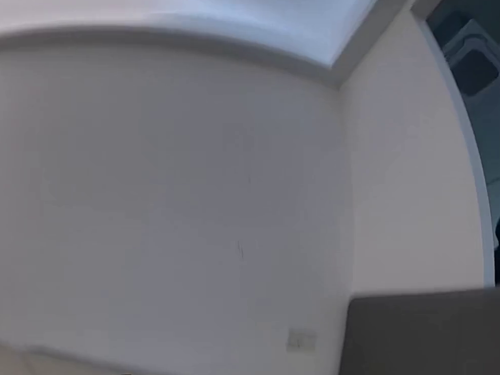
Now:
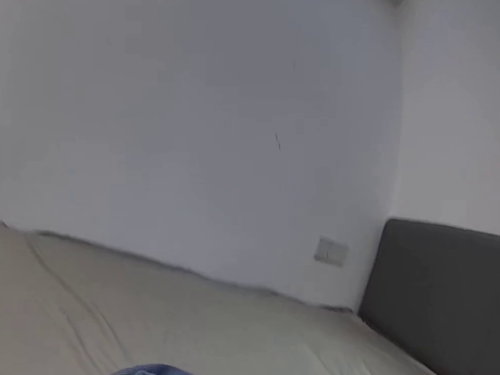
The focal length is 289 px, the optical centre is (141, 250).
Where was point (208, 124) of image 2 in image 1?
[177, 243]
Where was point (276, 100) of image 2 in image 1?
[235, 212]
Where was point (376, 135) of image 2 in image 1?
[331, 224]
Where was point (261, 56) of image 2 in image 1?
[220, 173]
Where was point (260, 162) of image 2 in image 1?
[226, 271]
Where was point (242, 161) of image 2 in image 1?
[210, 273]
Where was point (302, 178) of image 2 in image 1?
[266, 279]
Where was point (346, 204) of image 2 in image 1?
[309, 293]
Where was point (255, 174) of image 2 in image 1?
[223, 283]
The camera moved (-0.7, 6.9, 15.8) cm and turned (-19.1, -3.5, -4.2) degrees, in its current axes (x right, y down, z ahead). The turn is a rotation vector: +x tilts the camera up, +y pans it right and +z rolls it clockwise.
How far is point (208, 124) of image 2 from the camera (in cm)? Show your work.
Match in image 1: (177, 243)
Lens distortion: too large to triangulate
Depth by eye ≈ 113.1 cm
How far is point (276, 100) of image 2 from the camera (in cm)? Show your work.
Match in image 1: (235, 212)
Lens distortion: too large to triangulate
Depth by eye ≈ 107.3 cm
